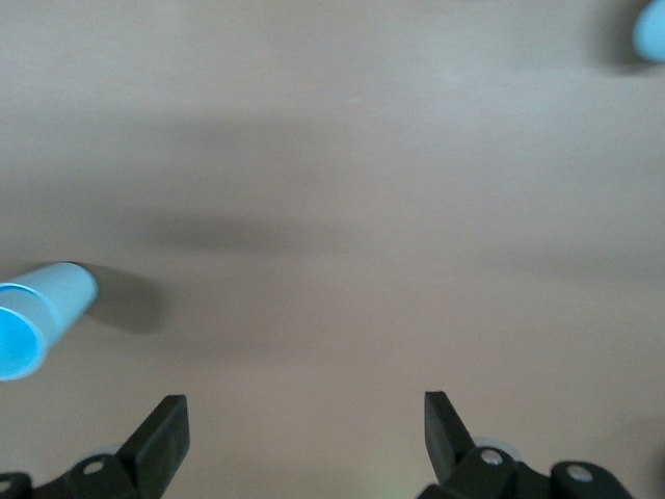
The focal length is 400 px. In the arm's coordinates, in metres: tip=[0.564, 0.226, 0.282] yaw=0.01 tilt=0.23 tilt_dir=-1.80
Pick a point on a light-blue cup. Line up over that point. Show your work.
Light-blue cup: pixel (45, 300)
Going straight down, the gripper lands at: (336, 216)
Error right in the picture ≈ -0.279 m
Error up in the picture ≈ -0.060 m
Picture right, in the arm's axes = (cos(yaw), sin(yaw)) = (cos(0.01), sin(0.01)) = (1.000, 0.010)
Picture up, in the arm's axes = (-sin(yaw), cos(yaw)) = (-0.010, 1.000)
Move = error right × picture right + error up × picture up = -0.279 × (1.000, 0.010) + (-0.060) × (-0.010, 1.000) = (-0.278, -0.063) m
Goal = tip + move = (0.564, 0.226) + (-0.278, -0.063) = (0.286, 0.163) m
Length of the move = √((-0.278)² + (-0.063)²) = 0.285 m
Lined up already (within 0.02 m)? 0.285 ≥ 0.02, so no
